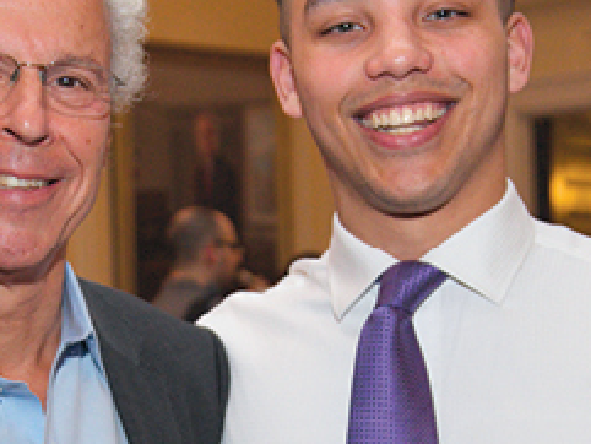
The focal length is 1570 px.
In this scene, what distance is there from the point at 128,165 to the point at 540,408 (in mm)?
6264

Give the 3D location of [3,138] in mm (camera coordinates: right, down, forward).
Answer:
(-297, -85, 1583)

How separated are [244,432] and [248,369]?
9 cm

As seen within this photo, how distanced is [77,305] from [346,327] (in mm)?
302

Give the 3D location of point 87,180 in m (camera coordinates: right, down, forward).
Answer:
(-0.22, -0.04, 1.67)

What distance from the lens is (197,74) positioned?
8.20 meters

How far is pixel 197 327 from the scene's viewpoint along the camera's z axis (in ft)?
6.24

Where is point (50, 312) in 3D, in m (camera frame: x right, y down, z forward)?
(-0.26, 0.10, 1.67)

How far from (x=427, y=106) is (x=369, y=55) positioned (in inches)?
3.3

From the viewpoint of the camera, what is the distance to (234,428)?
1.78m

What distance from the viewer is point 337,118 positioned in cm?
173

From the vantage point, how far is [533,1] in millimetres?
8385

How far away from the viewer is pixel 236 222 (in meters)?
8.39

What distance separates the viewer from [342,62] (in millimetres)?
1726

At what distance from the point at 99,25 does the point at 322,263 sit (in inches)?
16.4

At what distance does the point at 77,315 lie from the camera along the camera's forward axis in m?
1.71

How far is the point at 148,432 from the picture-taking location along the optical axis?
1.70 meters

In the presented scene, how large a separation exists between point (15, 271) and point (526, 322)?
1.79 feet
